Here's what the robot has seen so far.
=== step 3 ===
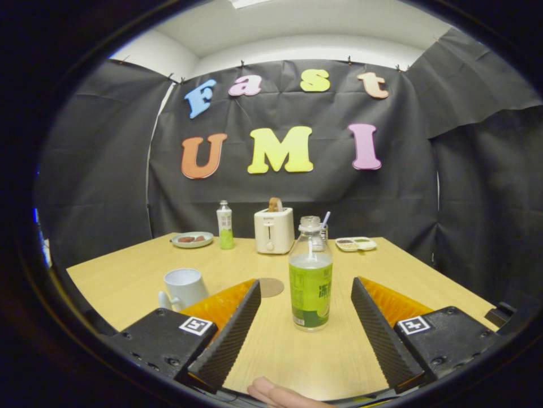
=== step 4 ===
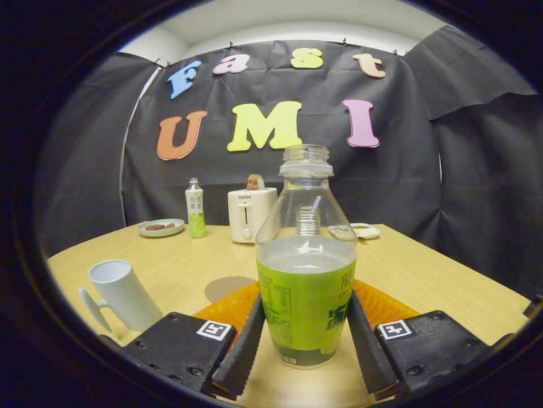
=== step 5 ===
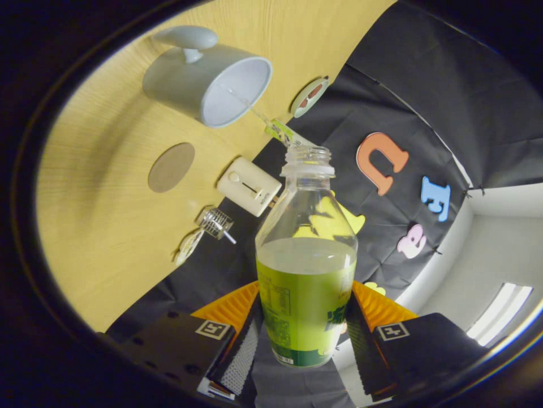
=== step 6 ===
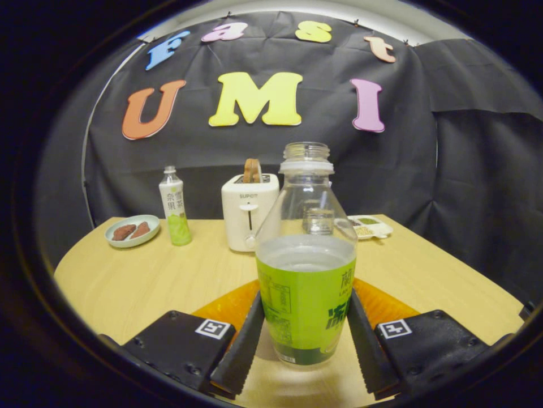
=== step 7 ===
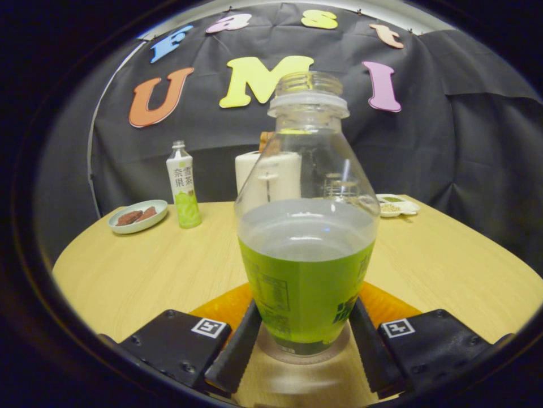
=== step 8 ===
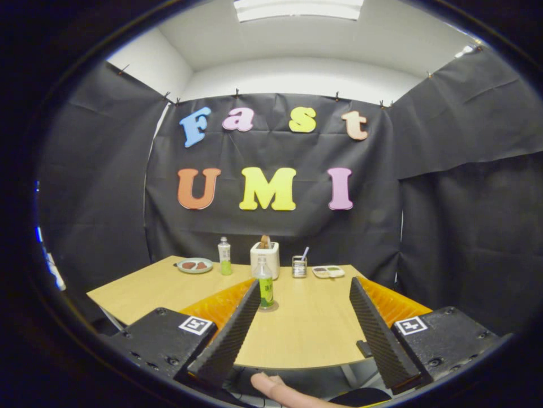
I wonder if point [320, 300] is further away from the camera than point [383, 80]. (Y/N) N.
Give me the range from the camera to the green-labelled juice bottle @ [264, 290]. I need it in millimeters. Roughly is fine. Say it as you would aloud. Five hundred twenty-three millimetres.
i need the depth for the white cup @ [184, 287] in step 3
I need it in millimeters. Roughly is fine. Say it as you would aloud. Two hundred forty-six millimetres.
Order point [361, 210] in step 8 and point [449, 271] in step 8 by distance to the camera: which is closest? Point [449, 271] in step 8.
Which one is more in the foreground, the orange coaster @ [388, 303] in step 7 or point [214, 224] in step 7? The orange coaster @ [388, 303] in step 7.
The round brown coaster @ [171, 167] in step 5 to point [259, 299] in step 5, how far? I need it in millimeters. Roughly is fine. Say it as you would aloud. Three hundred forty-seven millimetres.
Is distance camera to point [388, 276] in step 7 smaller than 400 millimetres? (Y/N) Y.
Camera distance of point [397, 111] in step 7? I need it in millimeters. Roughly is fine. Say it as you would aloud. Five hundred fifteen millimetres.
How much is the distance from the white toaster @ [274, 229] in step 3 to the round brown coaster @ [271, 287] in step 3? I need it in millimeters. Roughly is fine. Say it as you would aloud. Two hundred eighty-one millimetres.
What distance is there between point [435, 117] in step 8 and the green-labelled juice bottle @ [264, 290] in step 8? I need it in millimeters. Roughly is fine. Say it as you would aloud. One thousand three hundred twenty-four millimetres.
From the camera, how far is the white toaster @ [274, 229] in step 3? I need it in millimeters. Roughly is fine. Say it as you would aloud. Six hundred thirty-six millimetres.
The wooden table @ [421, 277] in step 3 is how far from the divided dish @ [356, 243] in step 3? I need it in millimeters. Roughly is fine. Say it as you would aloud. Three hundred forty-eight millimetres.
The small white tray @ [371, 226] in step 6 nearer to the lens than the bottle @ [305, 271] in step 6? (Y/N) N.
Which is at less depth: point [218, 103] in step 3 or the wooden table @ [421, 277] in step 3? The wooden table @ [421, 277] in step 3.
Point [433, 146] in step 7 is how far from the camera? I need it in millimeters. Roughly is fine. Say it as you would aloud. Five hundred forty-four millimetres.
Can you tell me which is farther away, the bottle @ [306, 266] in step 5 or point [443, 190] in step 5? Point [443, 190] in step 5.
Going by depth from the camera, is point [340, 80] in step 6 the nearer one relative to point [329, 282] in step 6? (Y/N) N.
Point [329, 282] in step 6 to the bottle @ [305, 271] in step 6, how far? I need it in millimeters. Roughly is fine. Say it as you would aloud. Fifteen millimetres.
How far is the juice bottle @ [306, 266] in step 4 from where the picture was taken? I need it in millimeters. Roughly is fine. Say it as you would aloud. Eighty-seven millimetres.
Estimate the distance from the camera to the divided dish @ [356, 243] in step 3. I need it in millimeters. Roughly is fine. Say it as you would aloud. Six hundred thirty-eight millimetres.
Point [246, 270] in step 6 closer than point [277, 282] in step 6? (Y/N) N.
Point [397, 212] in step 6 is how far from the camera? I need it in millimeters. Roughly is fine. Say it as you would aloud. Seven hundred twenty millimetres.
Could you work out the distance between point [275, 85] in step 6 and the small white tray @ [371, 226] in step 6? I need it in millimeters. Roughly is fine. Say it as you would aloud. Six hundred ninety-one millimetres.
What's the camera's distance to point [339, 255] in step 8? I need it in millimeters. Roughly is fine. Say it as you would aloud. One thousand seventy-six millimetres.
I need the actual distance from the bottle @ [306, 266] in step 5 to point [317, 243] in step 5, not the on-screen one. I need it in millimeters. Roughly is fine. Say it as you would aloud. Fifteen millimetres.
